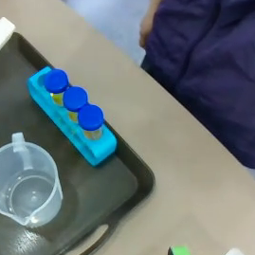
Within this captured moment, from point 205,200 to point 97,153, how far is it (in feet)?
0.617

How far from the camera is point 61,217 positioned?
0.492 metres

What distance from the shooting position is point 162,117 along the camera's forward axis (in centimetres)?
58.3

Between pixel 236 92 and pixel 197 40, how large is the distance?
4.34 inches

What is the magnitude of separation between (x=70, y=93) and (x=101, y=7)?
158.6 centimetres

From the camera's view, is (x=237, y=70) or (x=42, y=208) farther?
(x=237, y=70)

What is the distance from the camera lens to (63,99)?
452 mm

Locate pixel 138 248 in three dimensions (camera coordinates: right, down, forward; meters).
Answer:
(0.020, 0.177, 0.487)

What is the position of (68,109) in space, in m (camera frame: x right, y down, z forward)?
(-0.078, -0.025, 0.456)

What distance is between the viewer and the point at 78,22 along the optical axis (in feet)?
2.162

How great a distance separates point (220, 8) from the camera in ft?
1.690

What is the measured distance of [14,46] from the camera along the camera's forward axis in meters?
0.610

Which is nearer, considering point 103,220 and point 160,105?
point 103,220

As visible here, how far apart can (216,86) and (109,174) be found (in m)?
0.236

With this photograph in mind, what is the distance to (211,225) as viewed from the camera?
0.512 meters

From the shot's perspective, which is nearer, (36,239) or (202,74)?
(36,239)

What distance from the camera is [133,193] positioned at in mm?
518

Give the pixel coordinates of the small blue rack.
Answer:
(71, 131)
